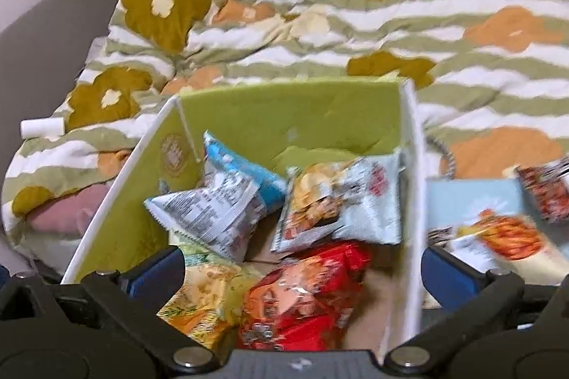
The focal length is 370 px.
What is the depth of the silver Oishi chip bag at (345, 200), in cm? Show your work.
Real size ≈ 10.2 cm
Endpoints: (284, 205), (398, 197)
Size in the image = √((398 − 284)² + (205 − 197)²) = 114 px
Depth = focal length × real size / size in the image = 370 × 10.2 / 114 = 33.1 cm
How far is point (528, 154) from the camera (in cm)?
58.2
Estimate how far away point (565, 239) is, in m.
0.290
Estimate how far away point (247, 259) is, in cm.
36.3
